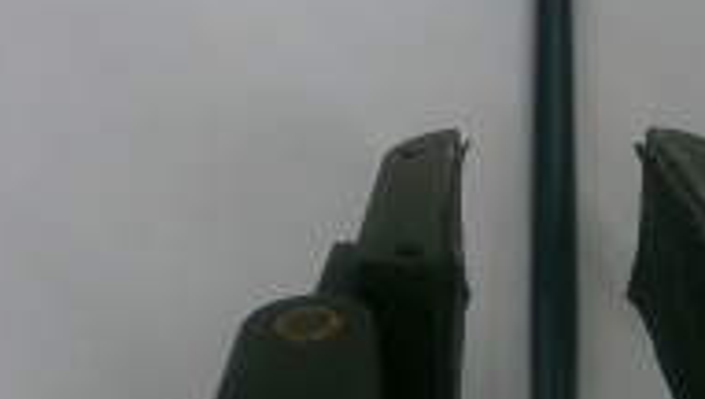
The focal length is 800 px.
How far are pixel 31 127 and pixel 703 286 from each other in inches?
4.63

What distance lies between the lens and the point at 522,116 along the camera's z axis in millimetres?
135

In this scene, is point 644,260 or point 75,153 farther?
point 75,153

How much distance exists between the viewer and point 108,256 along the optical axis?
147mm

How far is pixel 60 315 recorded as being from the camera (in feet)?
0.485

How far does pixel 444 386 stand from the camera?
83 mm

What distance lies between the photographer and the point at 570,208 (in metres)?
0.130

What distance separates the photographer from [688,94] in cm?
13.0

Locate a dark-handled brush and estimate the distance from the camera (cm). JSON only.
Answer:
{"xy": [555, 149], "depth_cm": 13.1}

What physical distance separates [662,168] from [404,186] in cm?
3.1

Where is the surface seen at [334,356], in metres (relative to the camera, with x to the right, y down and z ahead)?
(-0.001, 0.014, 0.072)

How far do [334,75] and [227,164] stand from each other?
2.4 cm

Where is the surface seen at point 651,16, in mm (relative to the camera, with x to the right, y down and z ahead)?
(51, -31, 132)

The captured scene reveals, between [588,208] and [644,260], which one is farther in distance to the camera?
[588,208]

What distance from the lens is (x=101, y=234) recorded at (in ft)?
0.483

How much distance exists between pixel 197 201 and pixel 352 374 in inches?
3.17

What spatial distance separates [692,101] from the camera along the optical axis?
5.10 inches

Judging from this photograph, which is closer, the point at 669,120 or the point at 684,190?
the point at 684,190
